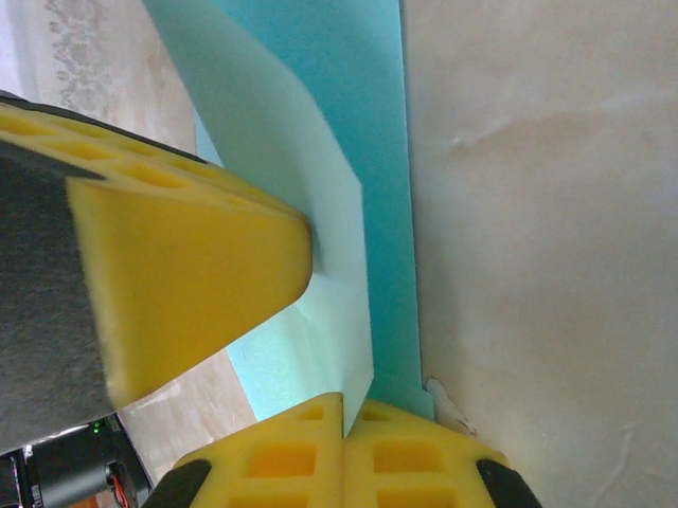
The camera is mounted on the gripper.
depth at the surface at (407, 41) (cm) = 7
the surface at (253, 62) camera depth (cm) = 10
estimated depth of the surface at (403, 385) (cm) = 8
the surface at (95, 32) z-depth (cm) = 24
